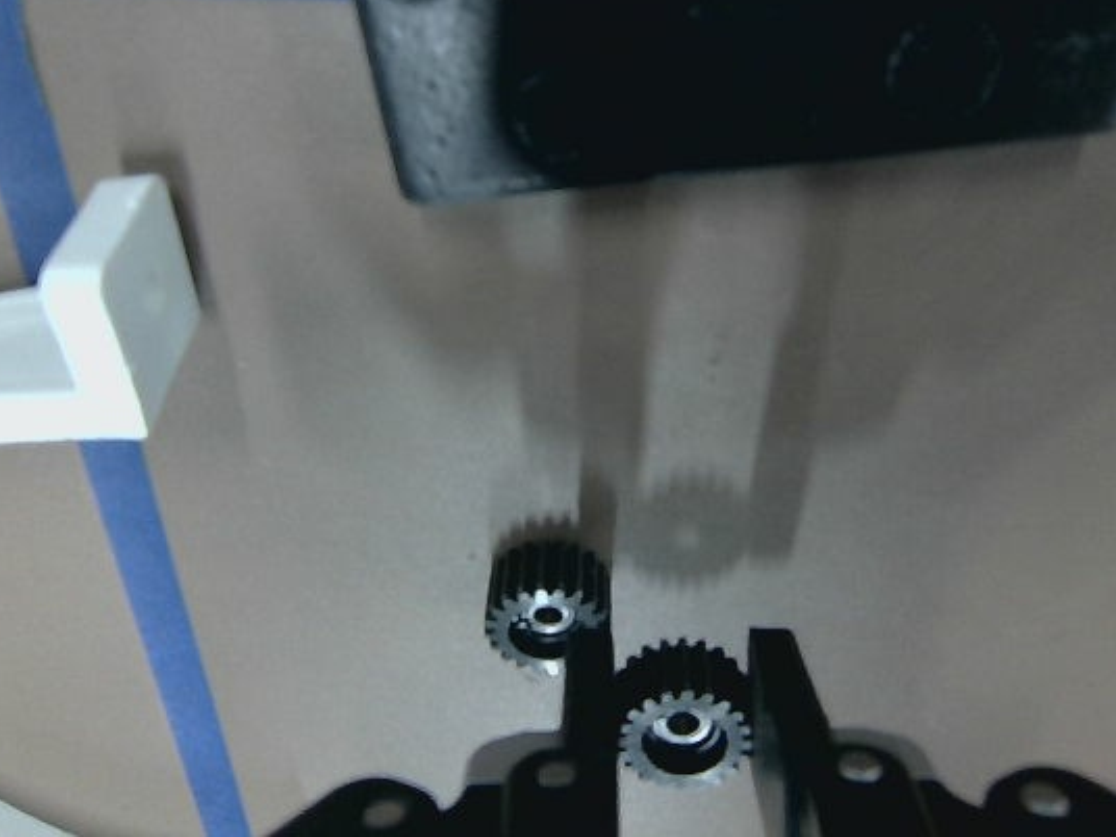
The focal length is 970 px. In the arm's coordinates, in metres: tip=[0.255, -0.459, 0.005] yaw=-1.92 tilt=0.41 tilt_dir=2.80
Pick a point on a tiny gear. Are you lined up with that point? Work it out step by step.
Tiny gear: at (686, 733)
Going straight down, the gripper lands at: (680, 687)
Error right in the image ≈ 0.000 m
Error up in the image ≈ 0.001 m
Image right, in the arm's axes = (cos(yaw), sin(yaw)) = (cos(-1.92), sin(-1.92)) = (-0.342, -0.940)
Image up, in the arm's axes = (-sin(yaw), cos(yaw)) = (0.940, -0.342)
Move = error right × image right + error up × image up = 0.000 × (-0.342, -0.940) + 0.001 × (0.940, -0.342) = (0.001, 0.000) m
Goal = tip + move = (0.255, -0.459) + (0.001, 0.000) = (0.256, -0.459) m
Distance to move = √(0.001² + 0.000²) = 0.001 m
Lined up (within 0.02 m)? 0.001 < 0.02, so yes
